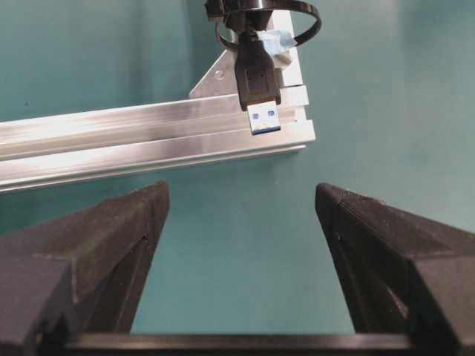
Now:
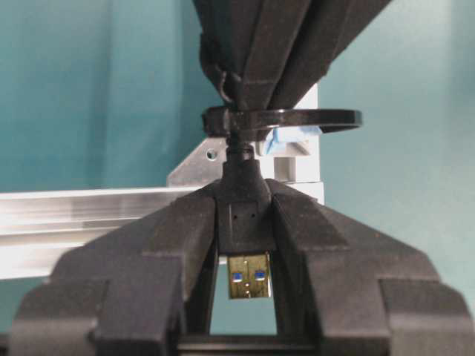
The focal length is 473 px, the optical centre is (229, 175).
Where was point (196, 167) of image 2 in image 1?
[209, 85]
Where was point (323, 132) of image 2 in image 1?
[298, 43]
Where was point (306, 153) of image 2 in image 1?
[289, 62]
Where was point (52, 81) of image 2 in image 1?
[95, 46]
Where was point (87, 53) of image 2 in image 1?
[118, 24]
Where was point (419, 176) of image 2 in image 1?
[386, 88]
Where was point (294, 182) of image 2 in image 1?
[283, 86]
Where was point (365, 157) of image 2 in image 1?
[340, 77]
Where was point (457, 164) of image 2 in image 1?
[415, 75]
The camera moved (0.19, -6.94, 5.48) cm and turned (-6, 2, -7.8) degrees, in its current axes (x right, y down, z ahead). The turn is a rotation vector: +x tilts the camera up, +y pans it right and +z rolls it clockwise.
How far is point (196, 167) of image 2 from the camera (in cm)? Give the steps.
Same point in image 1: (209, 85)
Lens distortion: small
Corrected for the turn = (209, 85) rotated by (6, -2, 7.8) degrees = (208, 29)
Parallax in y = 29 - 167 = -138 px
Pixels from centre = 29 - 175 = -146 px
Depth = (focal length * move down - pixels from centre * move ahead) / parallax = (473 * (-6.94) - (-146) * 5.48) / (-138) = (-3282.62 - (-800.08)) / (-138) = -2482.54 / (-138) = 18.0 cm
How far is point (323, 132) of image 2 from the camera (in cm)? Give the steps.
Same point in image 1: (298, 43)
Lens distortion: small
Corrected for the turn = (298, 43) rotated by (6, -2, 7.8) degrees = (305, -1)
Parallax in y = -1 - 132 = -133 px
Pixels from centre = -1 - 175 = -176 px
Depth = (focal length * move down - pixels from centre * move ahead) / parallax = (473 * (-6.94) - (-176) * 5.48) / (-133) = (-3282.62 - (-964.48)) / (-133) = -2318.14 / (-133) = 17.4 cm
